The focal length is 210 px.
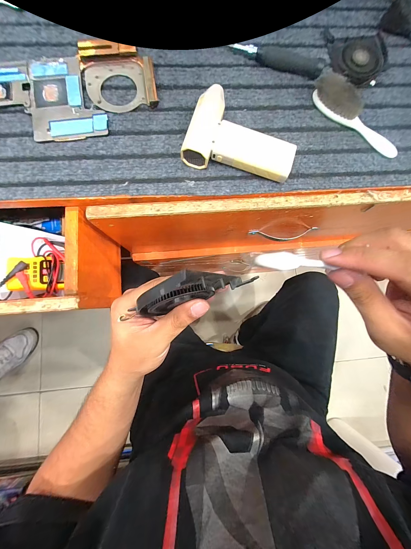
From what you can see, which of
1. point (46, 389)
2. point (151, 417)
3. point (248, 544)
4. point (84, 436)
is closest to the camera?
point (248, 544)

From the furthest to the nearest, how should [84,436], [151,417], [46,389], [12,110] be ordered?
[46,389], [151,417], [12,110], [84,436]

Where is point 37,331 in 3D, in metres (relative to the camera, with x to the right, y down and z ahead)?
(-0.757, 0.256, 0.966)

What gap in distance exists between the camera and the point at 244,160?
0.896 ft

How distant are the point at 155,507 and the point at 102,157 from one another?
1.260 feet

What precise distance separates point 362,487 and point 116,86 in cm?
54.0

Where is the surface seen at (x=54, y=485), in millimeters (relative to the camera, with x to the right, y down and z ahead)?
(-166, 233, 236)

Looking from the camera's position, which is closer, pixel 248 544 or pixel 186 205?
pixel 248 544

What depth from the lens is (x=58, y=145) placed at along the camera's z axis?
0.939 ft

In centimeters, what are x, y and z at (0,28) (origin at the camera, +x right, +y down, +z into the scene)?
(-29.4, -35.2, 30.6)

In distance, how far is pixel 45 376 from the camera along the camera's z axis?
960 mm

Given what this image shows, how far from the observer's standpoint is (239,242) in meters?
0.499

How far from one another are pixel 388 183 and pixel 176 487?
0.442 m

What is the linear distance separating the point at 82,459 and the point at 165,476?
0.355 ft

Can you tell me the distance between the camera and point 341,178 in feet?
0.987

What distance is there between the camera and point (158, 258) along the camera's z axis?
489 mm

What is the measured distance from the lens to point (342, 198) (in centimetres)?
30.0

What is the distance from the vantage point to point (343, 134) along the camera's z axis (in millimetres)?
311

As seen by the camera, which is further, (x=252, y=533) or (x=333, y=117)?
(x=333, y=117)

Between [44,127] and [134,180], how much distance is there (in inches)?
5.54

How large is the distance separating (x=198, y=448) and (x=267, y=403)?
111 millimetres

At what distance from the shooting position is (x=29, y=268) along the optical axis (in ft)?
1.144

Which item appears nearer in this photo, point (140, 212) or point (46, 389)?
point (140, 212)
